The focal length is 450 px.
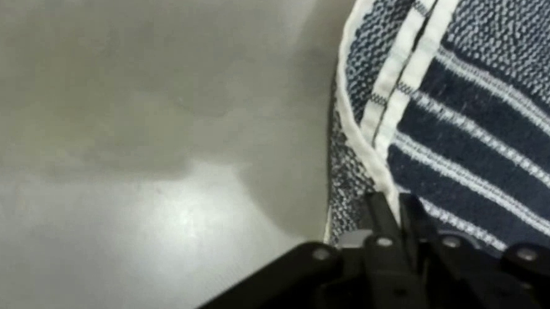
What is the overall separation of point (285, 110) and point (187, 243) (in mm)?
67

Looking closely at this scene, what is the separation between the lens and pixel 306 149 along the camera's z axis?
0.199 meters

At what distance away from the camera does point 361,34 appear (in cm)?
17.2

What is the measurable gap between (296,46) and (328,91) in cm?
2.5

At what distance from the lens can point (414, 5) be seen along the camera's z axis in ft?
0.565

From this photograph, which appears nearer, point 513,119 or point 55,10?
point 55,10

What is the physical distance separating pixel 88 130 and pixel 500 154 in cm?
16.6

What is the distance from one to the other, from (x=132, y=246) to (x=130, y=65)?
0.067 meters

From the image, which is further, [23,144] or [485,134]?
[485,134]

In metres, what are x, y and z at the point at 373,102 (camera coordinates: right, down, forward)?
(0.039, -0.020, 0.175)

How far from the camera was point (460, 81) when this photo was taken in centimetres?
18.0

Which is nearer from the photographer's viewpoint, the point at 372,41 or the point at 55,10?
the point at 55,10

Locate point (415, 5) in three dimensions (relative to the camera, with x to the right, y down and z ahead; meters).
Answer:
(0.054, -0.057, 0.172)

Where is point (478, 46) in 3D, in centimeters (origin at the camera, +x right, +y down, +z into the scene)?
(8.3, -4.4, 18.0)

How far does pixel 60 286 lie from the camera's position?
0.167m

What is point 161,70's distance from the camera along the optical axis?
16.5cm

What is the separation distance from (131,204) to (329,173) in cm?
8.5

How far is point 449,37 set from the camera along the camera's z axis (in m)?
0.176

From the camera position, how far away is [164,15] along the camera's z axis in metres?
0.161

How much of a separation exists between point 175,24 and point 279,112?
5.2 cm

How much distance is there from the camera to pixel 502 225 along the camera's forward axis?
0.657 ft
